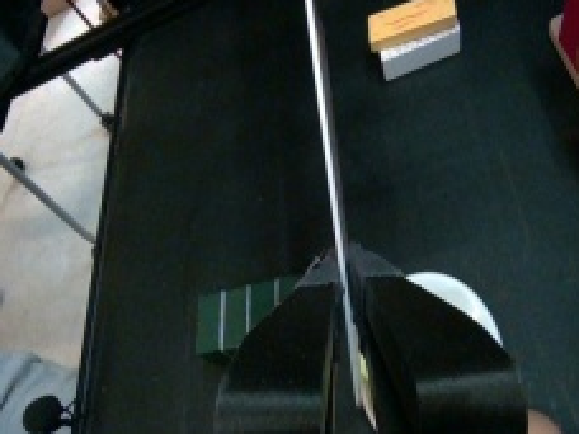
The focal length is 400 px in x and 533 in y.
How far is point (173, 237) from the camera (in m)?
0.403
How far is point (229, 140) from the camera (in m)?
0.422
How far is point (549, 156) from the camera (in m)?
0.307
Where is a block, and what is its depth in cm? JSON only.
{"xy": [438, 11], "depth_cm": 34.8}
